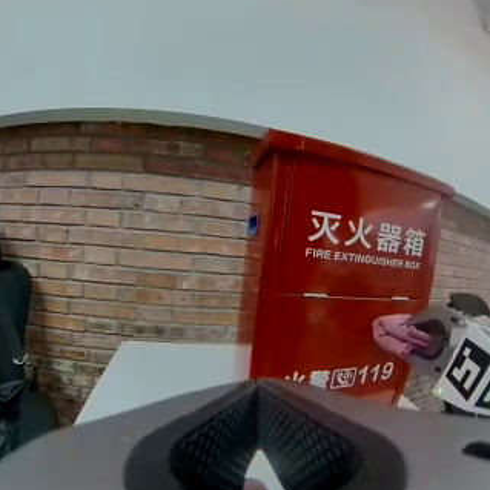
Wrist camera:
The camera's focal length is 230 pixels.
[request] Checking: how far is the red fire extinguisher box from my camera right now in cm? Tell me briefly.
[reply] 32.3 cm from the camera.
